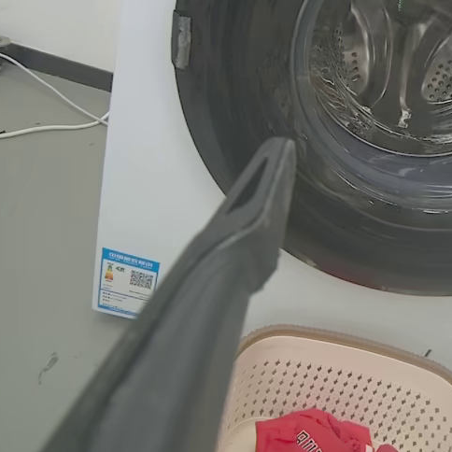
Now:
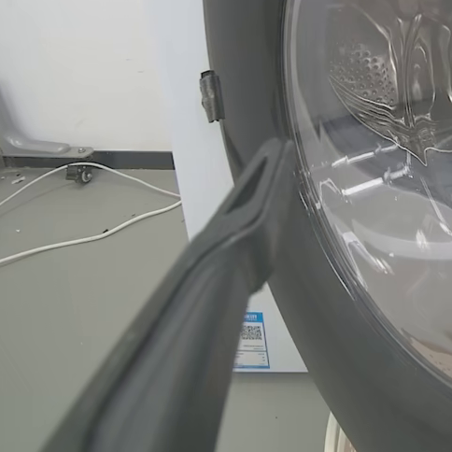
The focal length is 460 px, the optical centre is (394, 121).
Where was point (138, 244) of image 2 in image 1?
[36, 155]
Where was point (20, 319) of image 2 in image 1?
out of view
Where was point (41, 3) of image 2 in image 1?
out of view
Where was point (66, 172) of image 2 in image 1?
out of view
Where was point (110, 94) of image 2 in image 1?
out of view
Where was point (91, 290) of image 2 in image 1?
out of view
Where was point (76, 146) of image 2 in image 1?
out of view
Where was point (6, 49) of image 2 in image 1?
out of view
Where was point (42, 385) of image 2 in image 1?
out of view
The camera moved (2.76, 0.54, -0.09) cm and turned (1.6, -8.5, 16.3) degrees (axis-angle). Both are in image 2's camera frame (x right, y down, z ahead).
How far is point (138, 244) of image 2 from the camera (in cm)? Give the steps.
Same point in image 1: (36, 155)
Lens distortion: too large to triangulate
Depth ≈ 91.4 cm
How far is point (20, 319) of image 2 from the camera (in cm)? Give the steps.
Same point in image 1: out of view, so can't triangulate
Depth ≈ 73.9 cm
